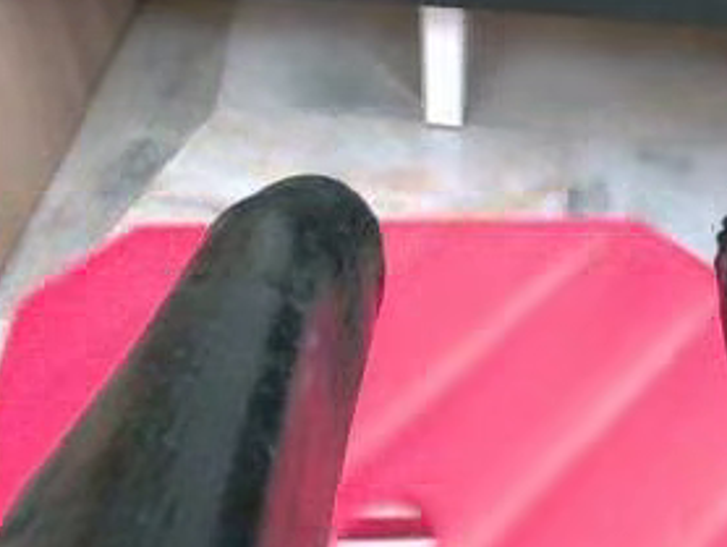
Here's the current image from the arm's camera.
Let me know the depth of the surface at (x=422, y=103). Use inches. Roughly is fine.
44 inches.
From where this photo was taken, how far away is the surface at (x=155, y=155), in inches? Roughly is fine.
It's about 43 inches away.
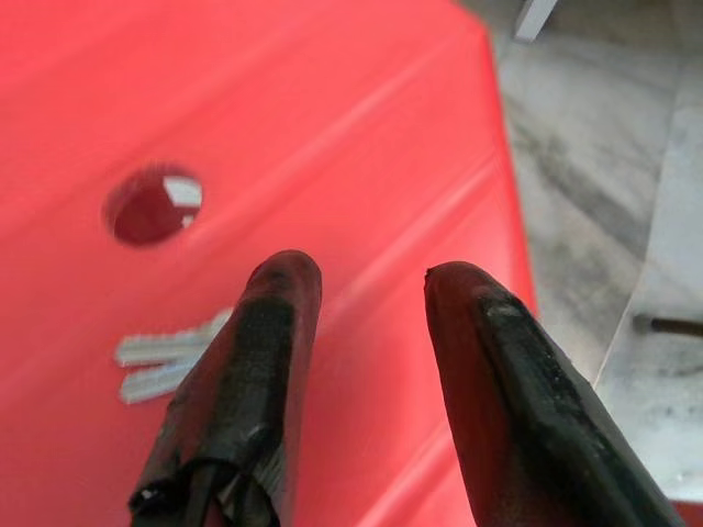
Let me know the depth of the surface at (x=250, y=255). Use inches. Roughly is fine.
6 inches.
From where this photo was taken, how far away is the surface at (x=547, y=172), in inches? Roughly is fine.
It's about 28 inches away.
